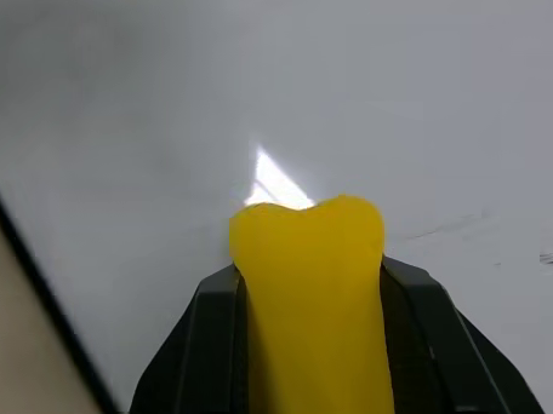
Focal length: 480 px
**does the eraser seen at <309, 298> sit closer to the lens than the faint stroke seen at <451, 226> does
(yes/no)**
Yes.

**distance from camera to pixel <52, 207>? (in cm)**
The depth is 12.8 cm.

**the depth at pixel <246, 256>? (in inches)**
Roughly 3.6 in.

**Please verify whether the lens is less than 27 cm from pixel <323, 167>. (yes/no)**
Yes.

